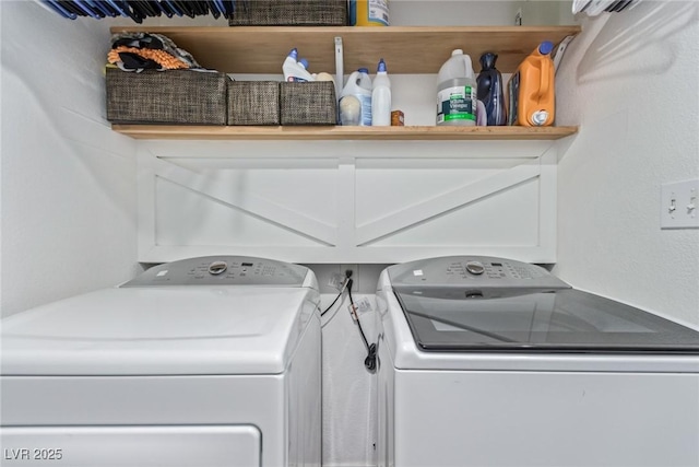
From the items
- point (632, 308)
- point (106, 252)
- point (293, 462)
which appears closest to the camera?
point (293, 462)

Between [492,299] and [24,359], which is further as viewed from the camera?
[492,299]

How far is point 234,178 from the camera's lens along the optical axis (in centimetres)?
170

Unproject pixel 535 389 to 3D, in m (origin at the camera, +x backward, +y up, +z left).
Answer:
(-0.74, -0.33, -0.39)

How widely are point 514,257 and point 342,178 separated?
91 cm

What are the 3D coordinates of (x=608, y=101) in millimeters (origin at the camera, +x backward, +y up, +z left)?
(-1310, 487, -955)

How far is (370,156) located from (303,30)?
23.5 inches

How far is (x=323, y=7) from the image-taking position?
4.77ft

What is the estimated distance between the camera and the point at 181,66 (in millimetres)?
1447

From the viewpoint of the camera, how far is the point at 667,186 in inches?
40.8

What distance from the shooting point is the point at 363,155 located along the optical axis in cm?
169

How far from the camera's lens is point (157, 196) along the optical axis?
1710mm

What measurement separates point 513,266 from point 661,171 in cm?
59

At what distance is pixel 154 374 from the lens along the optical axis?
2.30ft

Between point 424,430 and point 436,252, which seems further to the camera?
point 436,252

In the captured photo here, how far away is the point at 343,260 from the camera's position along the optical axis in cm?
169

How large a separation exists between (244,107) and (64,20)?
0.65m

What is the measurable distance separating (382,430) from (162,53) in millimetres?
1624

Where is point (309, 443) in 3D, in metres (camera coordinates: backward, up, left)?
(-1.12, -0.66, 0.13)

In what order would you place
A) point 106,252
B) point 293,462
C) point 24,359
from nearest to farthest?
point 24,359, point 293,462, point 106,252

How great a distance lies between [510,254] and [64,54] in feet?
6.48

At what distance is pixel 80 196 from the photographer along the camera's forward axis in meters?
1.33

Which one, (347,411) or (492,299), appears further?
(347,411)
